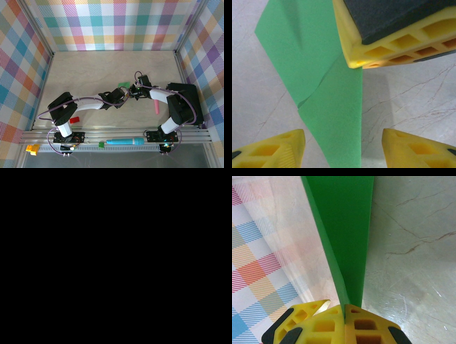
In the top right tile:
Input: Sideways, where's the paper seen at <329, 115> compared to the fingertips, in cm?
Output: 1.1 centimetres left
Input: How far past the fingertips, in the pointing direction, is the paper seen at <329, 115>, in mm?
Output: 27 millimetres
